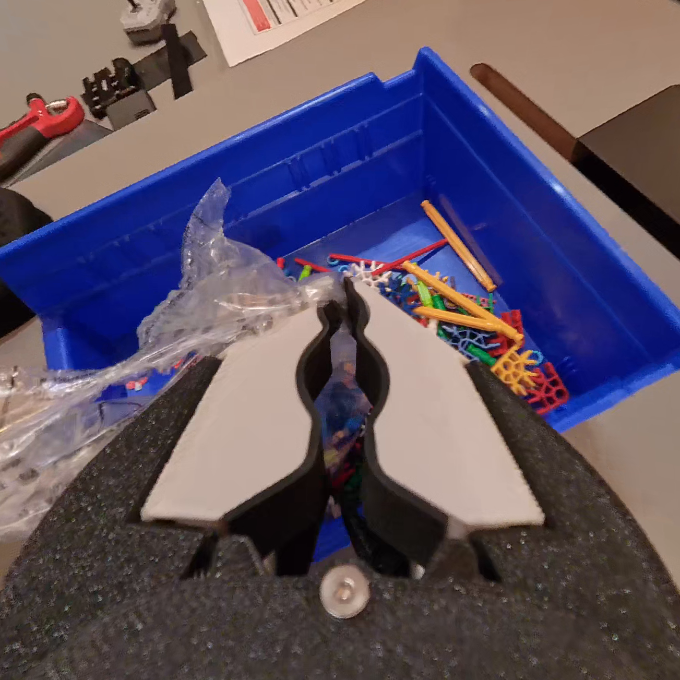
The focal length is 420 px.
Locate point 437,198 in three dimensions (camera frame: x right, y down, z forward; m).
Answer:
(0.070, -0.103, 0.298)

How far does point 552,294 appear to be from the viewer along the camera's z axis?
0.727 feet

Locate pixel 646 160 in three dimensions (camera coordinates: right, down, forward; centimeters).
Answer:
(22.1, -13.0, 29.4)

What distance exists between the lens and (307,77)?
1.295 ft

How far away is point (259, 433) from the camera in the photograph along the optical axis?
0.256ft

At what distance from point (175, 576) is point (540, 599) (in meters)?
0.048

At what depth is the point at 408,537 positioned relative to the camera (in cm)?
7.5

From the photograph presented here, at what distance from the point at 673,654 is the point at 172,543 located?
6.5cm

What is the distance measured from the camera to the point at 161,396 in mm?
86

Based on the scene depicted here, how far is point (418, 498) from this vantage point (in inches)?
2.68

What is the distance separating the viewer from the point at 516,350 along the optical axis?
9.85 inches

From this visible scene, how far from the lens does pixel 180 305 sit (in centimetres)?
12.7

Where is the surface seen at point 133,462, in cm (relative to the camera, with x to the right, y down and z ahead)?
(-3.5, 2.0, 7.3)

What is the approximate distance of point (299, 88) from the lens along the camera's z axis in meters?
0.391
